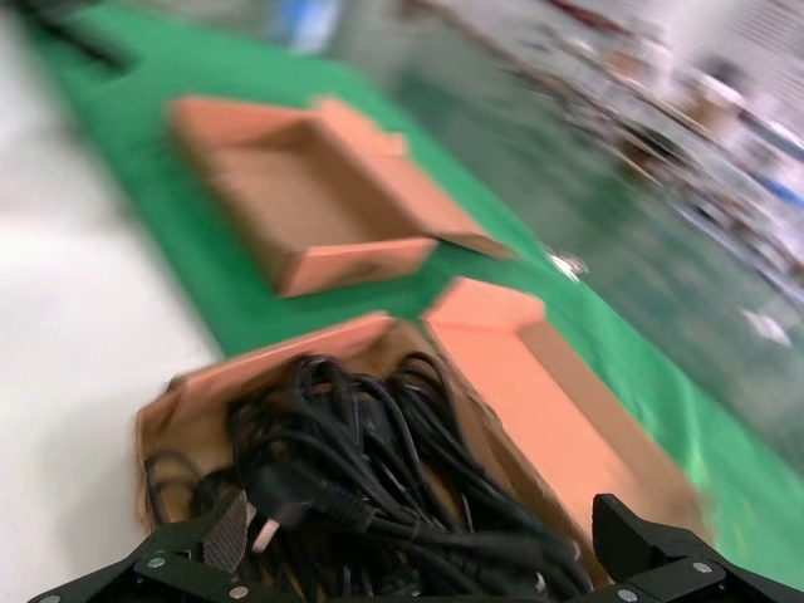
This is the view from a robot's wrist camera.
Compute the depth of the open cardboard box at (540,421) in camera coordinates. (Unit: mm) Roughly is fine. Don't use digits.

Four hundred fifty millimetres

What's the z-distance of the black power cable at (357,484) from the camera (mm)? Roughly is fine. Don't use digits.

Two hundred sixty-seven millimetres

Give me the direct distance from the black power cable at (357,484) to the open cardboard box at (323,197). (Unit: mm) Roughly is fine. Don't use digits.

Three hundred eighty-eight millimetres

